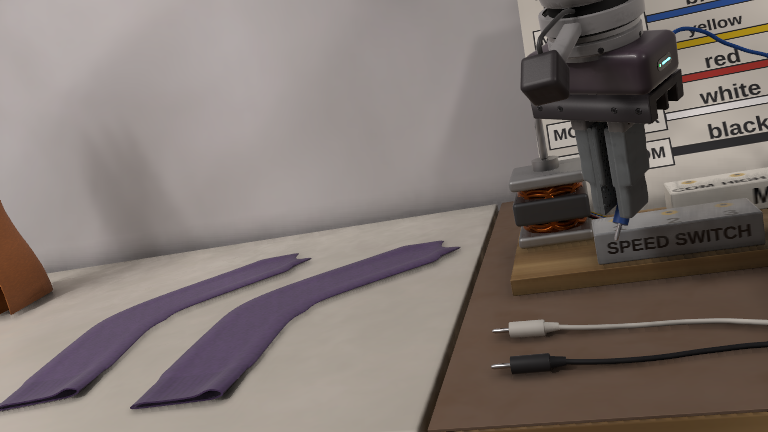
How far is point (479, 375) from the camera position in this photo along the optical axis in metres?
0.47

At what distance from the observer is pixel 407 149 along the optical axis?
0.99 metres

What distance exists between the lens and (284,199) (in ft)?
3.46

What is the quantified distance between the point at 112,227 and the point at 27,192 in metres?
0.17

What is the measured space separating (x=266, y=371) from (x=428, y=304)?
0.524 feet

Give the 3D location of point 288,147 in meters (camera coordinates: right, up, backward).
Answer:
(-0.143, 0.103, -1.032)

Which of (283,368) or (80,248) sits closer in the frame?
(283,368)

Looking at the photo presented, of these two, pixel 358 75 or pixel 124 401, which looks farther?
pixel 358 75

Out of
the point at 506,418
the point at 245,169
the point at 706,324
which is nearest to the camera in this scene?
the point at 506,418

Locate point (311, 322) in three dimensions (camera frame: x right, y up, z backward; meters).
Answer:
(-0.069, -0.101, -0.650)

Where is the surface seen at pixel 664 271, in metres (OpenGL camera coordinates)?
(0.231, -0.046, -0.566)

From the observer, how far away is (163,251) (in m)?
1.13

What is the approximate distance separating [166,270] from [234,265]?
0.13 meters

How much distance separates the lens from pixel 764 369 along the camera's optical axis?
1.321ft

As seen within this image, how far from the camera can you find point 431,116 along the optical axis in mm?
968

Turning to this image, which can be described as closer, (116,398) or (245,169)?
(116,398)

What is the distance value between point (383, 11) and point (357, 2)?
0.128 feet

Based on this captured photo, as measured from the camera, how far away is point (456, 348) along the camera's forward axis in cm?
52.3

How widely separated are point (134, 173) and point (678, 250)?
2.774 feet

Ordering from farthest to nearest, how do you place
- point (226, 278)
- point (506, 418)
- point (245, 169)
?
1. point (245, 169)
2. point (226, 278)
3. point (506, 418)

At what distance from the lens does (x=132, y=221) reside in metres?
1.13

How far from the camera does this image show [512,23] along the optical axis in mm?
910

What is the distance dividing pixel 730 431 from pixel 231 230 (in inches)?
33.18
